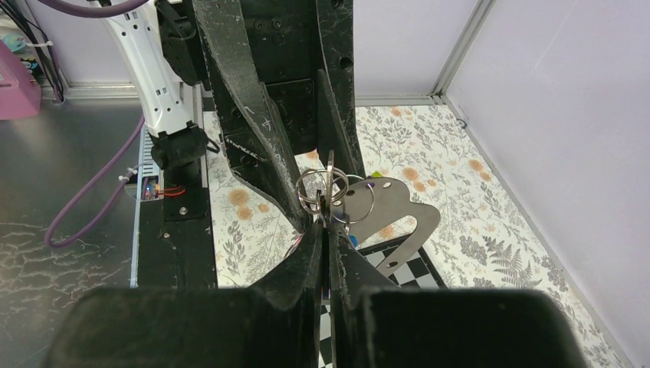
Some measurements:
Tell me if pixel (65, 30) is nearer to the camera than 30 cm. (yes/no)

no

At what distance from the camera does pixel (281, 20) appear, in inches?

about 6.9 in

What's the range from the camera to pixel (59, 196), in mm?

about 590 mm

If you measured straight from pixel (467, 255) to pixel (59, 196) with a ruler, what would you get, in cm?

about 79.3 cm

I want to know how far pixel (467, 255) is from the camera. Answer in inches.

about 27.2 in

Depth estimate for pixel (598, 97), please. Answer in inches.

about 25.0 in

